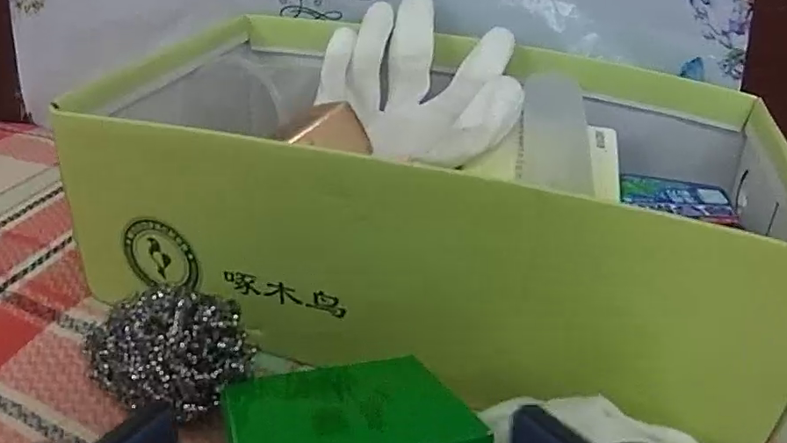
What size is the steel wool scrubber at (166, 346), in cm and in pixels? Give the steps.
Actual span ≈ 4.4 cm
Endpoints: (141, 290), (198, 417)
Span in pixels = √((198 - 141)² + (417 - 290)²) = 139 px
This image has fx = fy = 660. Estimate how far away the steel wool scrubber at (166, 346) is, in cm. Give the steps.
Distance from the camera = focal length · actual span / span in pixels = 660 · 4.4 / 139 = 20.9 cm
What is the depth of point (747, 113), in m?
0.268
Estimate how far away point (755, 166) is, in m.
0.247
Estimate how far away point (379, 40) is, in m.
0.308
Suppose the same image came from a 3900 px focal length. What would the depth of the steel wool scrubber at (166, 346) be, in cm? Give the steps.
Distance from the camera = focal length · actual span / span in pixels = 3900 · 4.4 / 139 = 123.5 cm
